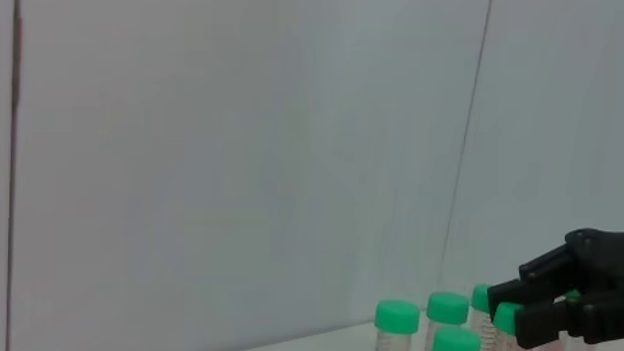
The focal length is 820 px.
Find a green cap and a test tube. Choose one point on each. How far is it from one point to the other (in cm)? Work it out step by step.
Green cap: at (456, 344), depth ≈ 34.6 cm
Test tube: at (397, 318), depth ≈ 36.5 cm
Offset across the image ≈ 2.6 cm
Depth offset = 36.5 - 34.6 = 1.9 cm
Total distance = sqrt(offset across the image^2 + depth offset^2) = sqrt(2.6^2 + 1.9^2) = 3.2 cm
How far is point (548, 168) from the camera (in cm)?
80.6
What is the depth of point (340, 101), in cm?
58.6
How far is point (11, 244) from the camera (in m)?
0.458
